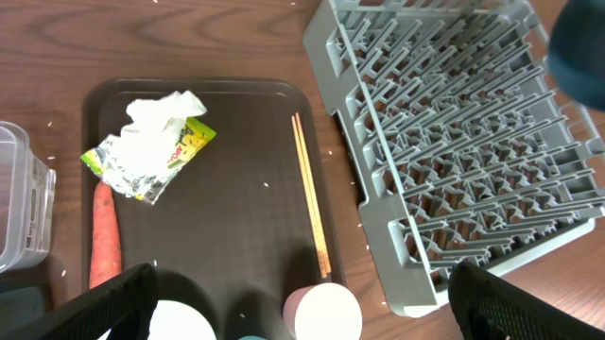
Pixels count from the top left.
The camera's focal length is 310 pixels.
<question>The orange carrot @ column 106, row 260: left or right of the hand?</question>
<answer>left</answer>
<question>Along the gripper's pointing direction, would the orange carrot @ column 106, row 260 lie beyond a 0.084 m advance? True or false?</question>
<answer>true</answer>
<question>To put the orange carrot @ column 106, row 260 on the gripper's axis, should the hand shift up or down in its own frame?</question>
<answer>down</answer>
